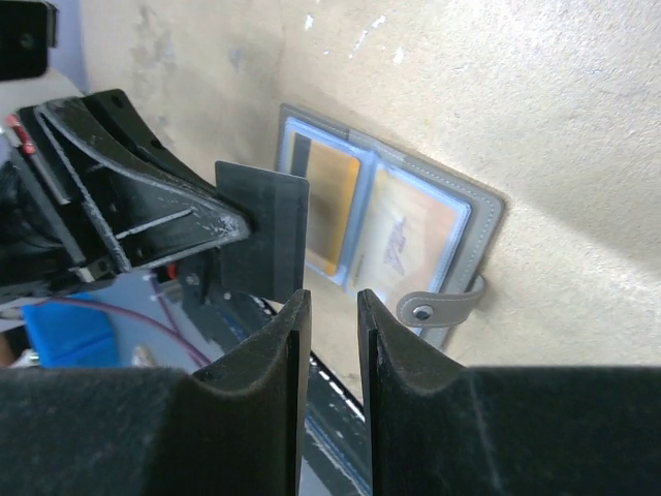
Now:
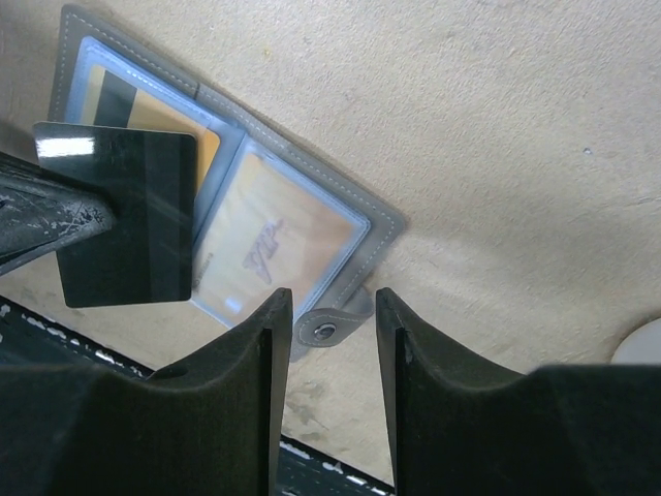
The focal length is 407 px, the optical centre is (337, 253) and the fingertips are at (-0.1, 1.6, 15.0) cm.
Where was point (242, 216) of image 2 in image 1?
[379, 220]
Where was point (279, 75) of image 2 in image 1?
[433, 139]
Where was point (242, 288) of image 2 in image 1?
[384, 282]
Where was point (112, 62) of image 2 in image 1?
[299, 127]
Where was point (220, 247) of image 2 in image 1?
[367, 248]
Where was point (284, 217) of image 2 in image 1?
[407, 214]
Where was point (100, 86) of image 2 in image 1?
[293, 142]
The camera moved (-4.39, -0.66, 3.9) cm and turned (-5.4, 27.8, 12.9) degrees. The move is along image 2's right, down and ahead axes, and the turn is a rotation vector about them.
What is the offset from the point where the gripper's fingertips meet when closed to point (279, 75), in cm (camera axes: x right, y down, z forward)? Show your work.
Match in image 1: (433, 139)
Lens distortion: small
Without the rotation = (433, 139) rotated by (5.4, -27.8, -12.9) degrees = (198, 97)
Disparity in x = 198 − 279 = -81 px
Pixels from centre = 198 − 337 = -139 px
Depth = (focal length × move right − pixels from centre × move ahead) / disparity = (407 × (-4.39) − (-139) × 3.9) / (-81) = (-1786.73 − (-542.1)) / (-81) = -1244.63 / (-81) = 15.4 cm
Right of the camera = (x − centre x) × depth / focal length = (279 − 337) × 15.4 / 407 = -2.2 cm
Down from the camera = (y − centre y) × depth / focal length = (75 − 253) × 15.4 / 407 = -6.7 cm
From the fingertips = (right, down, depth) − fingertips = (-2.2, -6.7, 15.4) − (-0.1, 1.6, 15.0) = (-2.1, -8.3, 0.4) cm
Between the fingers? no
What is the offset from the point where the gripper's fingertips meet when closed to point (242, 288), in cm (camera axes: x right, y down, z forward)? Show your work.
Match in image 1: (384, 282)
Lens distortion: small
Without the rotation = (384, 282) rotated by (5.4, -27.8, -12.9) degrees = (182, 255)
Disparity in x = 182 − 242 = -60 px
Pixels from centre = 182 − 337 = -155 px
Depth = (focal length × move right − pixels from centre × move ahead) / disparity = (407 × (-4.39) − (-155) × 3.9) / (-60) = (-1786.73 − (-604.5)) / (-60) = -1182.23 / (-60) = 19.7 cm
Right of the camera = (x − centre x) × depth / focal length = (242 − 337) × 19.7 / 407 = -4.6 cm
Down from the camera = (y − centre y) × depth / focal length = (288 − 253) × 19.7 / 407 = 1.7 cm
From the fingertips = (right, down, depth) − fingertips = (-4.6, 1.7, 19.7) − (-0.1, 1.6, 15.0) = (-4.5, 0.1, 4.7) cm
Between the fingers? no
